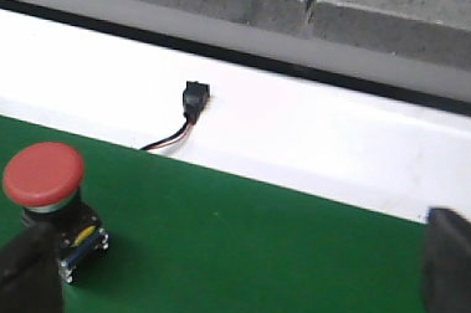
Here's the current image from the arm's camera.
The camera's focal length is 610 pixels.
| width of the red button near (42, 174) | 3.4 cm |
